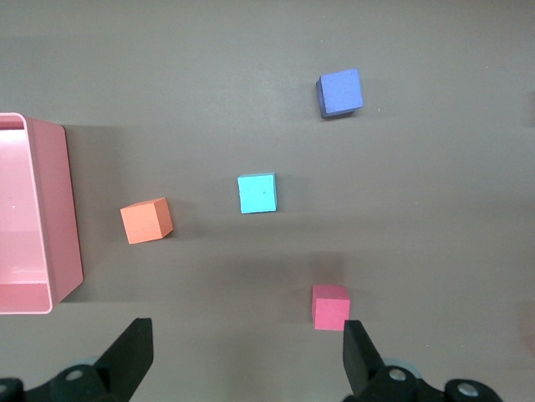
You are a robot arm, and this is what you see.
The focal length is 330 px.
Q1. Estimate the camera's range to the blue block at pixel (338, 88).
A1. about 49.9 cm

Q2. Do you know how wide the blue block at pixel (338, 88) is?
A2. about 6.5 cm

